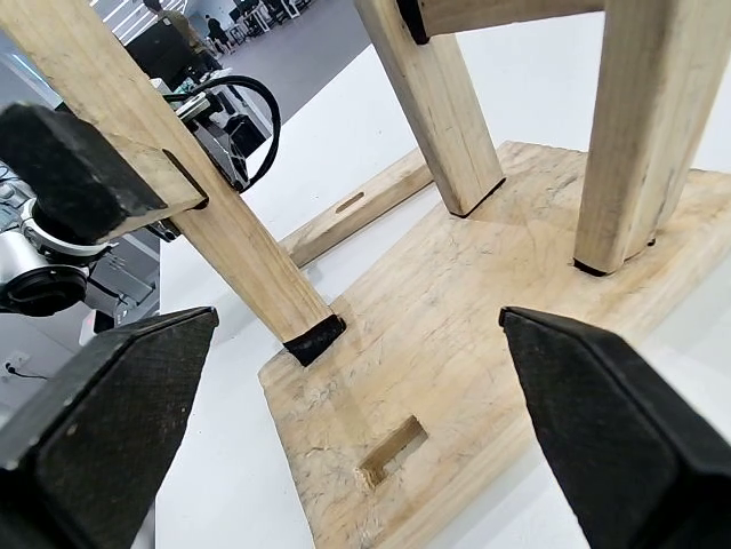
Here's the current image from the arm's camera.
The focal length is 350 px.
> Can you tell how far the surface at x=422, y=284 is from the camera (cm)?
21.1
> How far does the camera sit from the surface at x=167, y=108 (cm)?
17.7
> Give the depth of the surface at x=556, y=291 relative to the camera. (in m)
0.161
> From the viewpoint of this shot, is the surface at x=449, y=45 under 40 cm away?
yep
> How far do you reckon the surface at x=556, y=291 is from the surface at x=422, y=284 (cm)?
7.4
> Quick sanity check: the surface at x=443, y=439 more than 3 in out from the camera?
yep
